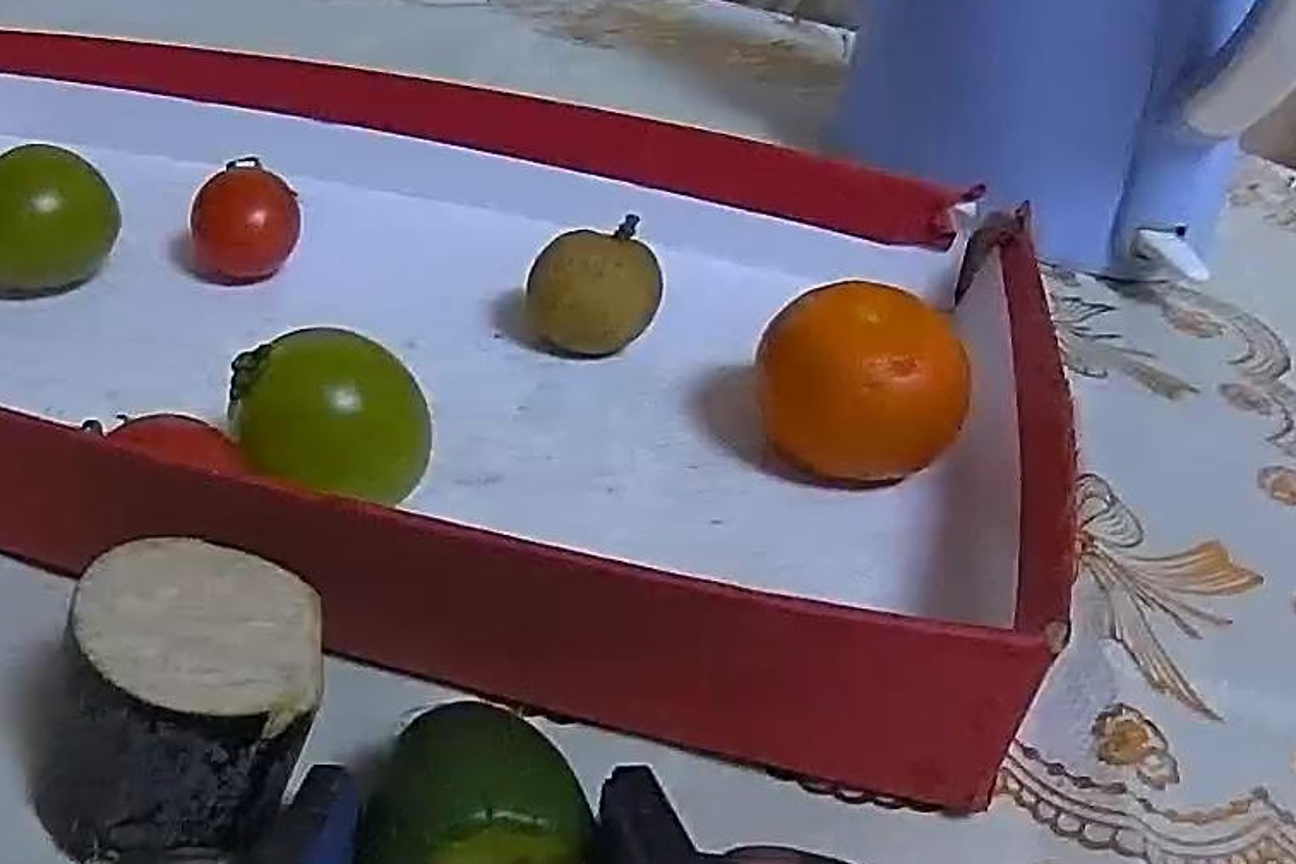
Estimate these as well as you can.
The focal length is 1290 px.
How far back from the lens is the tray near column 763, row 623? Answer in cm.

17.0 cm

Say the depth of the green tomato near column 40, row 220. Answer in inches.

10.9 in

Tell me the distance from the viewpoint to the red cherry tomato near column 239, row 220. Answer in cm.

29.6 cm

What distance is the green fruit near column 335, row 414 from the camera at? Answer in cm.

21.2 cm

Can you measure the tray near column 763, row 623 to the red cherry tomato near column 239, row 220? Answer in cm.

17.7 cm

